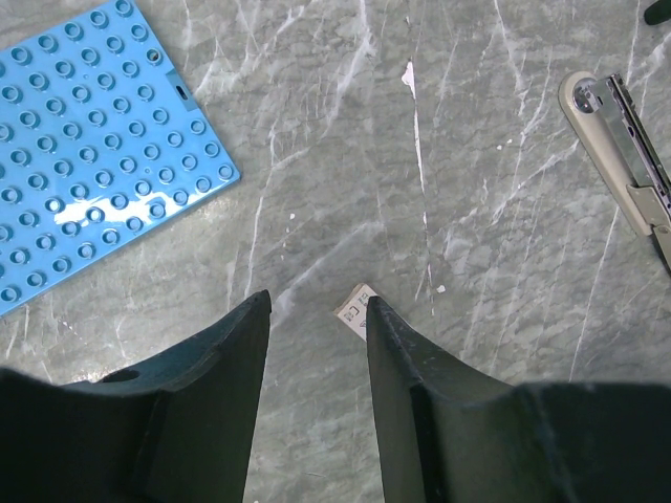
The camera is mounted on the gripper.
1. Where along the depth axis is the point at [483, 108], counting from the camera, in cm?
Depth: 31.9 cm.
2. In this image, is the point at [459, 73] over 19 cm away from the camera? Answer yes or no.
Yes
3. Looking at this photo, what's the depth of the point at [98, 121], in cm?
Depth: 24.4 cm.
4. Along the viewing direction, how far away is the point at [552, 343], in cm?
The camera is 34.4 cm from the point at [552, 343].
